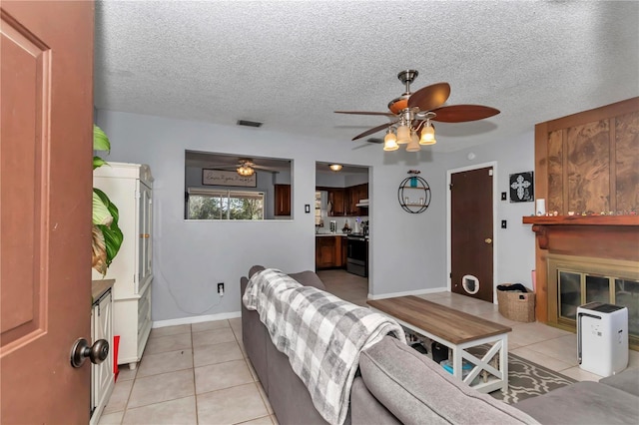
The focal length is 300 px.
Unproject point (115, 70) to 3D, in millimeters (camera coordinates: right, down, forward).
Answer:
(-1632, -1137, 2402)

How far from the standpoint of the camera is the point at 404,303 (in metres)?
2.79

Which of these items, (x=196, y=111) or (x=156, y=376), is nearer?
(x=156, y=376)

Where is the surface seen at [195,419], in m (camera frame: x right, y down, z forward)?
(-0.77, 1.28, 1.85)

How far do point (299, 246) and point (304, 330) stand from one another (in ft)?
9.32

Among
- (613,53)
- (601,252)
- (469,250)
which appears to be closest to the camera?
(613,53)

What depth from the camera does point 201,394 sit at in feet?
6.97

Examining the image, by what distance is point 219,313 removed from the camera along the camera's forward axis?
12.3ft

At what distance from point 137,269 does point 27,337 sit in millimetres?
2105

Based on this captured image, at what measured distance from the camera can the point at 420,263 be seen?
16.6ft

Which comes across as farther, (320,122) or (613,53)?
(320,122)

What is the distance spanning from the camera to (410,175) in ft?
16.4

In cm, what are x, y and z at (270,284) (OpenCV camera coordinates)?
(-31, 46, 191)

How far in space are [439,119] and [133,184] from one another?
2504mm

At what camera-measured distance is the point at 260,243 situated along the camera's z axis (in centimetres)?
397

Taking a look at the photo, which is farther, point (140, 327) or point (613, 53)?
point (140, 327)

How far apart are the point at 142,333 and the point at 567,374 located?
361 centimetres

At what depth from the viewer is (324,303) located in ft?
4.46

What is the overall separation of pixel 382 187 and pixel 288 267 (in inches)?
78.7

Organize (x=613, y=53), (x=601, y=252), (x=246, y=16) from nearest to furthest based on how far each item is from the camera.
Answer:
(x=246, y=16) < (x=613, y=53) < (x=601, y=252)

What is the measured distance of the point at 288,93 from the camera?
2857 mm

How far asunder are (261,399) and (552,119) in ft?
13.8

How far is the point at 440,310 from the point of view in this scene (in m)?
2.57
